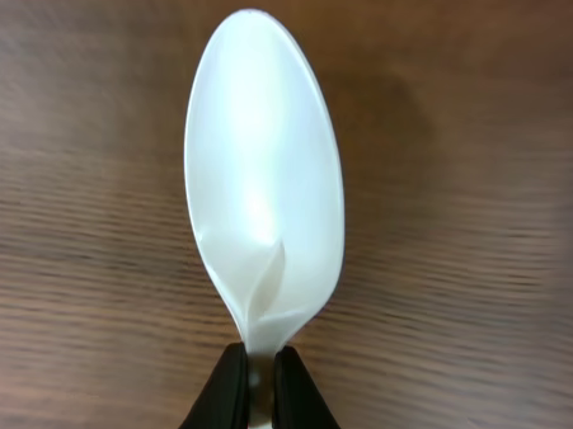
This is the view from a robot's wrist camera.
[INFO] viewer distance to pixel (568,90): 100 mm
[INFO] depth of pixel (126,46): 100 mm
[INFO] pixel (566,90) to pixel (126,46) dist: 106 mm
[INFO] depth reading for pixel (566,90): 100 mm
